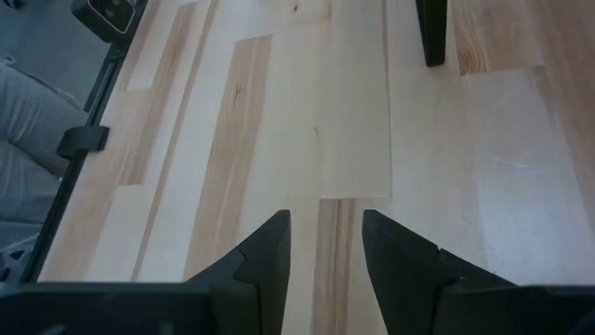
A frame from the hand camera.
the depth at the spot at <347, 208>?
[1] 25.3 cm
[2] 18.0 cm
2
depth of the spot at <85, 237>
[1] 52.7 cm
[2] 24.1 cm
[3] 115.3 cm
2
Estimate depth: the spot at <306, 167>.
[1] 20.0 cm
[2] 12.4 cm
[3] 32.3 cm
1
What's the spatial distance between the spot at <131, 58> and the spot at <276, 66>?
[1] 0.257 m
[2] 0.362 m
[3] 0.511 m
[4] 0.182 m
4
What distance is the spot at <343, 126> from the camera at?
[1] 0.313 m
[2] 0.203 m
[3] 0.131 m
2
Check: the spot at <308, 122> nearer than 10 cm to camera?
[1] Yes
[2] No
2
